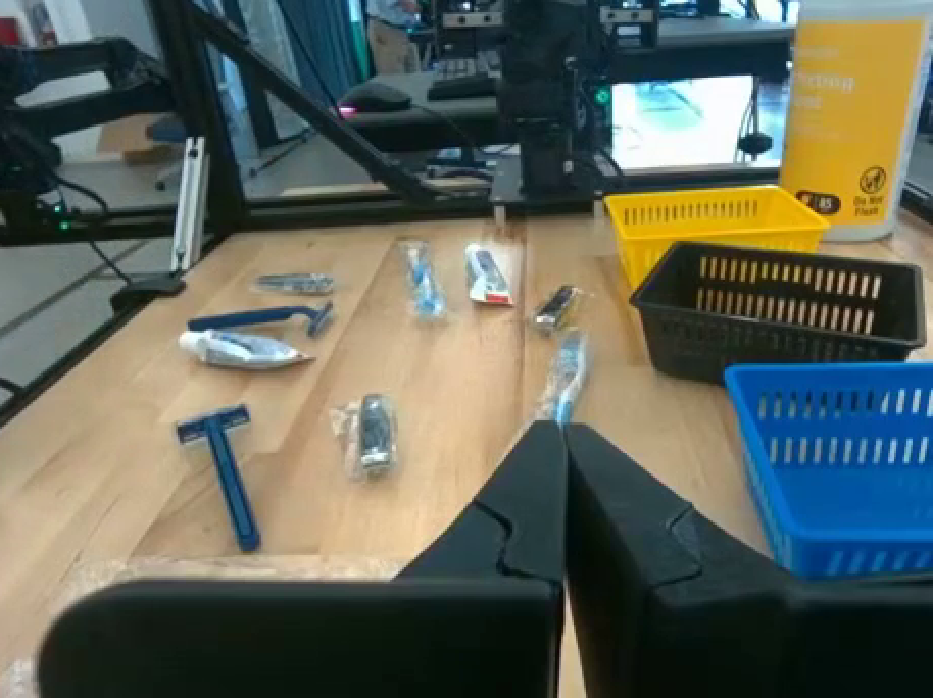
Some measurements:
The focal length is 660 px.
If the robot picked up the blue bin at (931, 466) and carried it over to the black bin at (782, 290), would it move up or down in the image?
Up.
The blue bin at (931, 466) is fixed in place. Closer to the camera or farther from it: which way does the black bin at (782, 290) have to go to reach it?
Closer.
Which horizontal direction does the blue bin at (931, 466) take toward the black bin at (782, 290) in this image, right or left?
Left.
